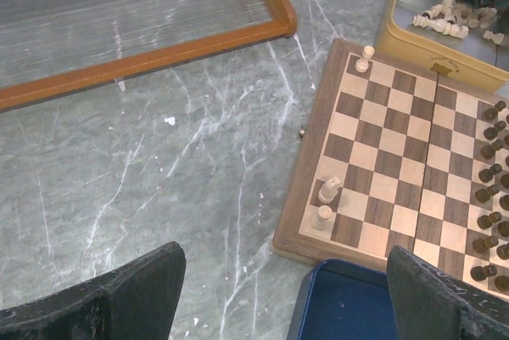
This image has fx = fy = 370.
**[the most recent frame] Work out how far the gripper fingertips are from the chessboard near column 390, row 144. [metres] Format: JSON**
{"result_m": 0.313}

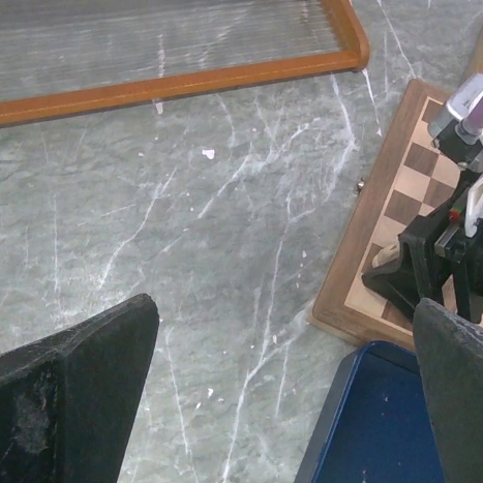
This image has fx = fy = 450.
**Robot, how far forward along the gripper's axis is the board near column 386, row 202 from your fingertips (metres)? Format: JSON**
{"result_m": 0.220}

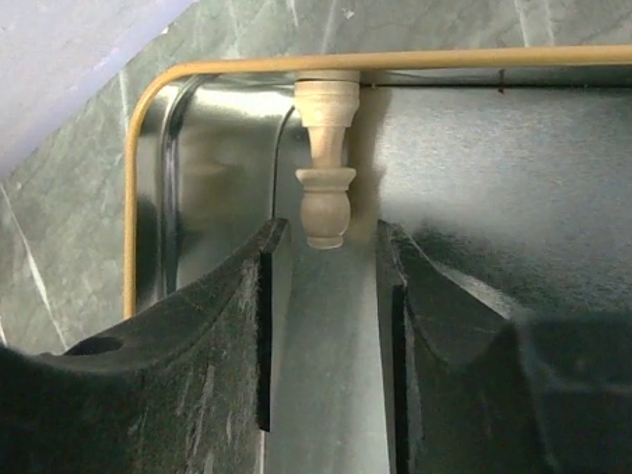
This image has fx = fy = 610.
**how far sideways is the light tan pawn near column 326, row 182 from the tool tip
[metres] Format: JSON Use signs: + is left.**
{"left_m": 0.002}

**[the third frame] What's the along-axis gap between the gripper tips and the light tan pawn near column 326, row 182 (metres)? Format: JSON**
{"result_m": 0.012}

